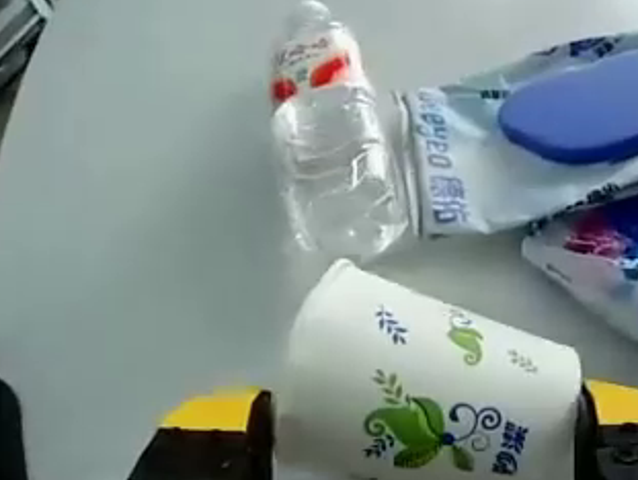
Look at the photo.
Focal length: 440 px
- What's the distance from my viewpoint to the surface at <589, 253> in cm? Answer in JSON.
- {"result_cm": 13.7}
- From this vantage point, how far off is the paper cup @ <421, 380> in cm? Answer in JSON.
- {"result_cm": 10.4}
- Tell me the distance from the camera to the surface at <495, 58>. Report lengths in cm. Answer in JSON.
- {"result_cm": 24.9}
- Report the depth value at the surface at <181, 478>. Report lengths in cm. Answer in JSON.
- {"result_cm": 7.8}
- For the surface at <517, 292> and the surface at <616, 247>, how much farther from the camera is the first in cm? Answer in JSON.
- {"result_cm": 4.8}
